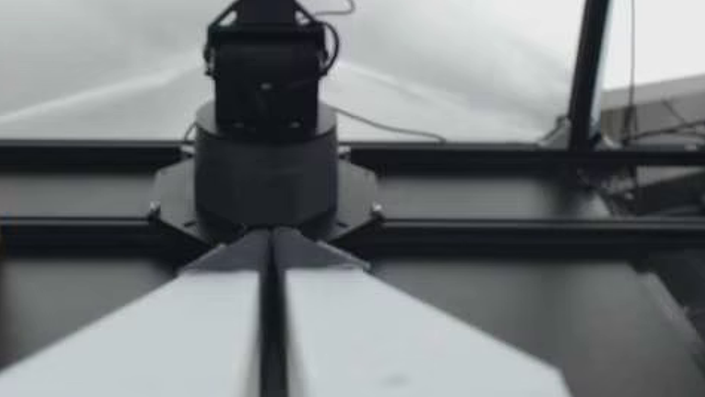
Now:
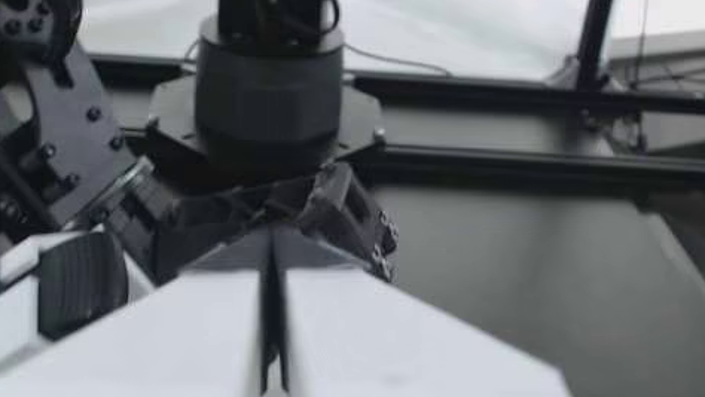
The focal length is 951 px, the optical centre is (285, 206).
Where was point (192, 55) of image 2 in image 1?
[191, 137]
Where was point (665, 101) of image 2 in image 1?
[658, 155]
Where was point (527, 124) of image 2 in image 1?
[523, 188]
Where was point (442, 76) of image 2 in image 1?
[436, 143]
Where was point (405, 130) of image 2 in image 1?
[403, 203]
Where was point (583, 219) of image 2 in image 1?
[583, 285]
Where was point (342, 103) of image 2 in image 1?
[339, 179]
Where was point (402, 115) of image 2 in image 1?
[399, 187]
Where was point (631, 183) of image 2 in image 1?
[628, 244]
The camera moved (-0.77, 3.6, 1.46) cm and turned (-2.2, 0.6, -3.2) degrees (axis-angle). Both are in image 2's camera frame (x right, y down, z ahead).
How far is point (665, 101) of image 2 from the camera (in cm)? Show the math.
Match in image 1: (658, 155)
Lens distortion: small
Corrected for the turn = (658, 155) rotated by (2.2, -0.6, 3.2) degrees = (651, 139)
Shift in y = 139 - 101 = 38 px
Pixels from centre = 139 - 206 = -67 px
Depth = (focal length * move down - pixels from centre * move ahead) / shift = (951 * 3.6 - (-67) * 1.46) / 38 = (3423.6 - (-97.82)) / 38 = 3521.42 / 38 = 92.7 cm
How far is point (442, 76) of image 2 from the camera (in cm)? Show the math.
Match in image 1: (436, 143)
Lens distortion: small
Corrected for the turn = (436, 143) rotated by (2.2, -0.6, 3.2) degrees = (431, 115)
Shift in y = 115 - 76 = 39 px
Pixels from centre = 115 - 206 = -91 px
Depth = (focal length * move down - pixels from centre * move ahead) / shift = (951 * 3.6 - (-91) * 1.46) / 39 = (3423.6 - (-132.86)) / 39 = 3556.46 / 39 = 91.2 cm
